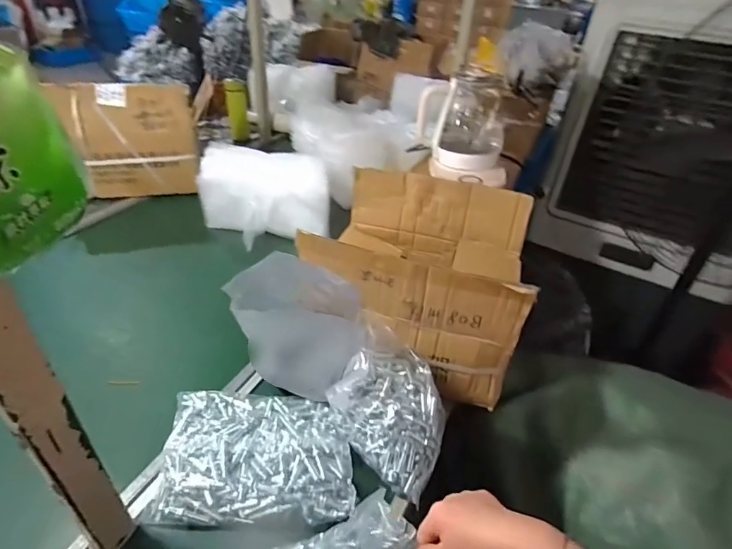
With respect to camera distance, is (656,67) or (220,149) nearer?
(220,149)

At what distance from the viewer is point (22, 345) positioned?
0.327 m

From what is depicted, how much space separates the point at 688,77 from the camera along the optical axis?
1.240 meters

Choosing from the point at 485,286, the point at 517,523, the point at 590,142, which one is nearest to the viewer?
the point at 517,523

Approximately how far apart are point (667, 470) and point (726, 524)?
112 mm

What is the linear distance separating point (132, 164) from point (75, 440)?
926 mm

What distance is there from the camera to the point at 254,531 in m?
0.532

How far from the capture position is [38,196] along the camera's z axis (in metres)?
0.230

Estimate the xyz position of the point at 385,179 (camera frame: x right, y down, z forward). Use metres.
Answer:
(0.036, -0.173, 0.808)

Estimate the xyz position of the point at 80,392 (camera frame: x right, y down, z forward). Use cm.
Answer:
(-56.1, 23.4, 85.8)

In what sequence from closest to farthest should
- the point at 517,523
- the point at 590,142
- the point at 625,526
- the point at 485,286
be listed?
the point at 517,523 → the point at 485,286 → the point at 625,526 → the point at 590,142

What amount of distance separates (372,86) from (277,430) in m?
1.636

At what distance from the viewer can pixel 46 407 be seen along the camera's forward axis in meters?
0.360

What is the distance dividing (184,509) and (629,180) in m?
1.543

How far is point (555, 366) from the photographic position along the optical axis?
94.4 centimetres

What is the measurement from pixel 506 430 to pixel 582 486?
0.167 metres

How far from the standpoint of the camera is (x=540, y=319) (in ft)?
4.730

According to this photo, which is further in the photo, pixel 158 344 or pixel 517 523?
pixel 158 344

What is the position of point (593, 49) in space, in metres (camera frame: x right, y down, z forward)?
(0.668, -0.658, 1.303)

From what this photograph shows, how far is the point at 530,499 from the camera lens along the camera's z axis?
844mm

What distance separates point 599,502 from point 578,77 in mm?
1191

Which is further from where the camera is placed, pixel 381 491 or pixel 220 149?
pixel 220 149

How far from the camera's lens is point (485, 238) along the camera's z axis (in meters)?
0.791
